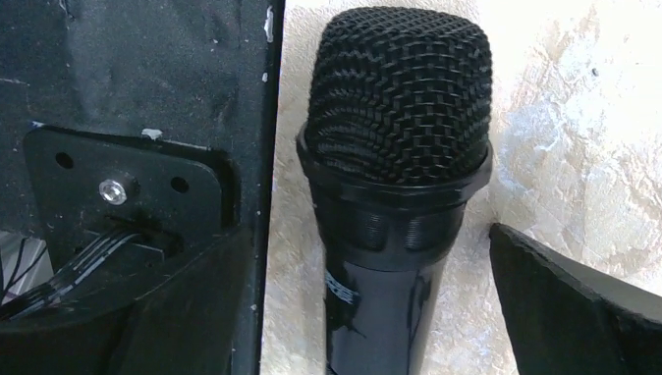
- Where along the depth axis is point (546, 26), counting from the camera? Use inches.
- 4.4 inches
- What is the depth value of point (177, 199)? Use inches.
- 5.9 inches
- Need to know the nearer one: point (364, 185) or point (646, 157).
- Point (364, 185)
